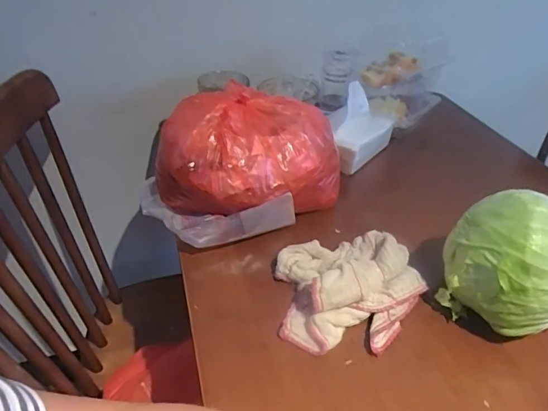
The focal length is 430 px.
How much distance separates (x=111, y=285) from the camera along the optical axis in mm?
880

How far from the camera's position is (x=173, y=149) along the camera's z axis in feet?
1.716

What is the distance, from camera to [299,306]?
455 millimetres

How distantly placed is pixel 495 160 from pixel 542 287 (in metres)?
0.427

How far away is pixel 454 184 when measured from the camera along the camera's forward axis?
745 mm

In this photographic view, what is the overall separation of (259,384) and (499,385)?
0.723ft

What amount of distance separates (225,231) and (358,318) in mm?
185

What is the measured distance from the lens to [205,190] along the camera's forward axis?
51.4cm

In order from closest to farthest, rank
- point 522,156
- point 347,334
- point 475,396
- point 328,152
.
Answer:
point 475,396
point 347,334
point 328,152
point 522,156

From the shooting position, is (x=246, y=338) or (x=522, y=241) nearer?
(x=522, y=241)

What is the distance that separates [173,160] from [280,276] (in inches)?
7.61

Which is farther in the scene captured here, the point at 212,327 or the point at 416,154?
the point at 416,154

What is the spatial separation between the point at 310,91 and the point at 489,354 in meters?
0.513

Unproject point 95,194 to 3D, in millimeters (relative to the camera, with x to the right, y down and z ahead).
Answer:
(-447, -27, 1074)

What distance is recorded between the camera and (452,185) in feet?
2.442

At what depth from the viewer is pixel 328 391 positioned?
1.274 feet

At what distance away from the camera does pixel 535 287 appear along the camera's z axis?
1.252 feet

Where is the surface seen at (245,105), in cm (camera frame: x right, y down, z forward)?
(-3.5, -12.4, 53.2)

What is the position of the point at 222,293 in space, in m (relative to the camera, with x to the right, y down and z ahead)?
(-0.057, 0.098, 0.478)

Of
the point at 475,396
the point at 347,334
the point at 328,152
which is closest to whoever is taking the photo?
the point at 475,396

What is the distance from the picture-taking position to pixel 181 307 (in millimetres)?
936

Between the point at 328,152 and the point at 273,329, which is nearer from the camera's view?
the point at 273,329

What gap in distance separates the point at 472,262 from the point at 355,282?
0.114m
